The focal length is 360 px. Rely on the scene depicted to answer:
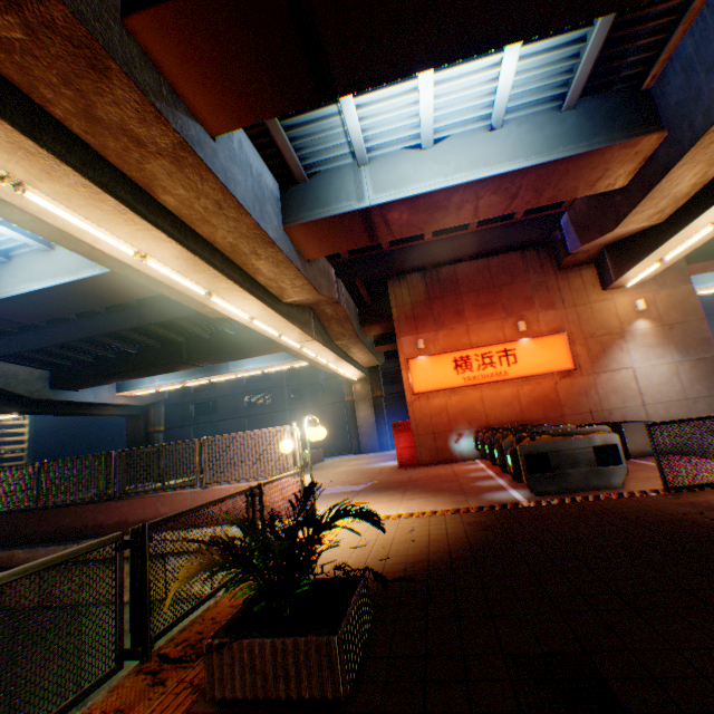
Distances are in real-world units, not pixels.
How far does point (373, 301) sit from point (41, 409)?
24.6 m

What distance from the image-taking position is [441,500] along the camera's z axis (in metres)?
8.24

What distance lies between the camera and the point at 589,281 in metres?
15.4

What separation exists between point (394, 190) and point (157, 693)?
33.3 ft

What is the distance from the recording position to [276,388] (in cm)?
4384

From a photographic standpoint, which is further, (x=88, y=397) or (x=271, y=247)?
(x=88, y=397)

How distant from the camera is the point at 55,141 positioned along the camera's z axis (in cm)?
514

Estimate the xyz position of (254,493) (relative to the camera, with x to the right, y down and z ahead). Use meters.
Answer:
(-1.68, 2.25, 5.87)

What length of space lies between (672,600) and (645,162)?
10.5m

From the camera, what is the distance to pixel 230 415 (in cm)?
4447

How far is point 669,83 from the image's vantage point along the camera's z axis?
316 inches

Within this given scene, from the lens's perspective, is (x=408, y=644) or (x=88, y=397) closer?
(x=408, y=644)

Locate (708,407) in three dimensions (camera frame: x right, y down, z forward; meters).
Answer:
(13.53, 1.95, 13.72)

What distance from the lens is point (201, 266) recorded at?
8.63 meters

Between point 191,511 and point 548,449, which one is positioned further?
point 548,449

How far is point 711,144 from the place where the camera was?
25.5ft

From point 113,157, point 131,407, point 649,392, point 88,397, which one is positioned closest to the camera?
point 113,157

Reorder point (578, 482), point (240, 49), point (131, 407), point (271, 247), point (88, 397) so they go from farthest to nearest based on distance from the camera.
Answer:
point (131, 407)
point (88, 397)
point (271, 247)
point (578, 482)
point (240, 49)

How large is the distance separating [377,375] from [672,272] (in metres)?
20.0

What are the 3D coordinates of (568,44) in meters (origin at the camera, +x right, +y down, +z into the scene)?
(4.53, -6.70, 7.64)

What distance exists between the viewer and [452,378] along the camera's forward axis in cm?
1566

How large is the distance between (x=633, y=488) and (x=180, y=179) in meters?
10.5

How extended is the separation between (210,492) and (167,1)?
910cm
